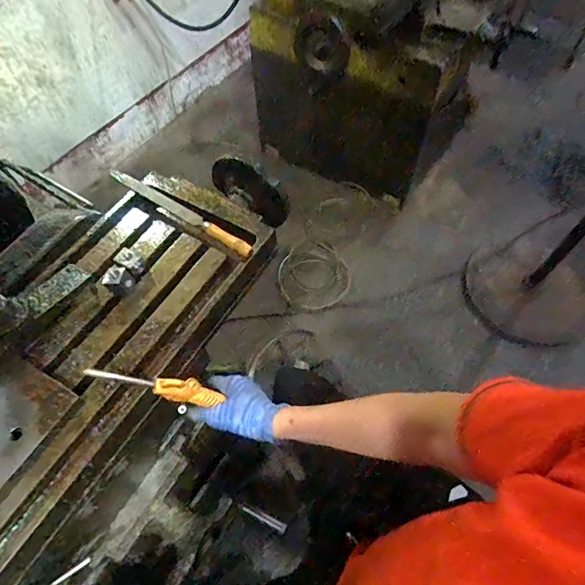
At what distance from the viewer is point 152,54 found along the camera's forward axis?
1.80 meters

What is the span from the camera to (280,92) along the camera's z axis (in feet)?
5.09

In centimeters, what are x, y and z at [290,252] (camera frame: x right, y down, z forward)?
(-0.9, -14.5, 153.7)

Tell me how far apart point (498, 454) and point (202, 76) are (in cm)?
225.8

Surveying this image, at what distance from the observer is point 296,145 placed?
163.5cm

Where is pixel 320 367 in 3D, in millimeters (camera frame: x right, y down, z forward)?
(82, 221, 1231)

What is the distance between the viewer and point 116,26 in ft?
5.28

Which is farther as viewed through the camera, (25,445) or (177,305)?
(177,305)

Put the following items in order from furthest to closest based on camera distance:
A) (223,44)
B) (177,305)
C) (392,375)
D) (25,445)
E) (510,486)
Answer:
(223,44) → (392,375) → (177,305) → (25,445) → (510,486)

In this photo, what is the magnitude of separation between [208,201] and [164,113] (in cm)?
162.5

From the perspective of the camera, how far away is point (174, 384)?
0.49 m

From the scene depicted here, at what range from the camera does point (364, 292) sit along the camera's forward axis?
1.45 m

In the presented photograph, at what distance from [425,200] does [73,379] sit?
108.0 centimetres

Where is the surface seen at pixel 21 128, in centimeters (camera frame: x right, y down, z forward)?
(-96.6, -58.4, 149.0)

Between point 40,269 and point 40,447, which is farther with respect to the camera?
point 40,269

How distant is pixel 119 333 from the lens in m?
0.53

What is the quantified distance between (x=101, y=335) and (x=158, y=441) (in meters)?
0.18

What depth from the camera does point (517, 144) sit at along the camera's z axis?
0.57 metres

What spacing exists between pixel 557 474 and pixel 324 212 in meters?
1.40

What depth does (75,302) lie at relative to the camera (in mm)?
542

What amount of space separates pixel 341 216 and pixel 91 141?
1.15 meters

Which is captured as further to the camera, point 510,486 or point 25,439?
point 25,439

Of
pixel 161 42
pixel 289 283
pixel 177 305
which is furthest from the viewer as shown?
pixel 161 42
